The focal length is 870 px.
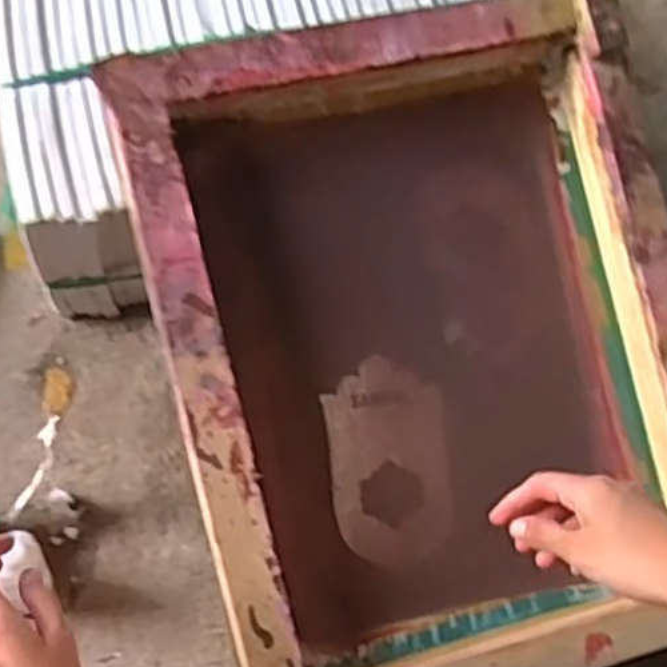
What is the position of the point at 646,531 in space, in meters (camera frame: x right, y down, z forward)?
(0.153, 0.099, 0.445)

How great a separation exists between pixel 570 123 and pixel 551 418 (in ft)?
0.727

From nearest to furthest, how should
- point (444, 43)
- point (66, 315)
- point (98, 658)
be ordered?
point (98, 658)
point (444, 43)
point (66, 315)

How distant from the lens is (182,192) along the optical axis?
1.870ft

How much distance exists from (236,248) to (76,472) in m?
0.210

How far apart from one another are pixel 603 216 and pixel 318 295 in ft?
0.727

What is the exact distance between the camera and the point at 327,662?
0.588 meters

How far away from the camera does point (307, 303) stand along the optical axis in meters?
0.645

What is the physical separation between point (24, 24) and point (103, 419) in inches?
12.39

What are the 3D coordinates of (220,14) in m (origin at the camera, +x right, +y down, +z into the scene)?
(-0.092, -0.252, 0.710)

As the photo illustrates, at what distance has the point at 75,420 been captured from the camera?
0.664 m

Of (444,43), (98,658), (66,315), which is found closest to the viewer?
(98,658)

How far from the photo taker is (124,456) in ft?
2.157

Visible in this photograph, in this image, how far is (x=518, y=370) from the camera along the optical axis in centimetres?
69.1

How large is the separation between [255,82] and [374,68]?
85 millimetres

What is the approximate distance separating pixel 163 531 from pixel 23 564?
0.414 feet

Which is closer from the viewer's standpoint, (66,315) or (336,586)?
(336,586)

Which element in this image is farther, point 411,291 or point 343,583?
point 411,291

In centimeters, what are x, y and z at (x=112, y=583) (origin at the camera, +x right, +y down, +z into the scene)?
(-16.1, 18.3, 61.0)

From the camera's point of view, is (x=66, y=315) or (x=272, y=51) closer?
(x=272, y=51)

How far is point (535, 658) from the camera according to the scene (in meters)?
0.592

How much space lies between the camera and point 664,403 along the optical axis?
661mm

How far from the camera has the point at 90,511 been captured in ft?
2.079
